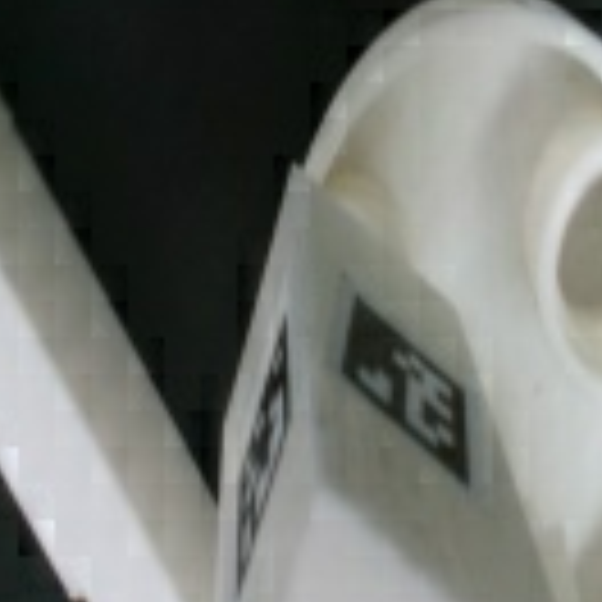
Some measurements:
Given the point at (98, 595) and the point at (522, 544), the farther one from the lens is the point at (98, 595).
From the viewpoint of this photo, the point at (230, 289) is 18 centimetres away.
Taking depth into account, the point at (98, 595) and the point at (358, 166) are 8 centimetres apart.
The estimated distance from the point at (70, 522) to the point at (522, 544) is 11 centimetres.
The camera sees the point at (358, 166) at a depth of 16 centimetres.
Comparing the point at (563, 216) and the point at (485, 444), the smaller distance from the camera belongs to the point at (485, 444).
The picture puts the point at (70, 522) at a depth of 17 centimetres.
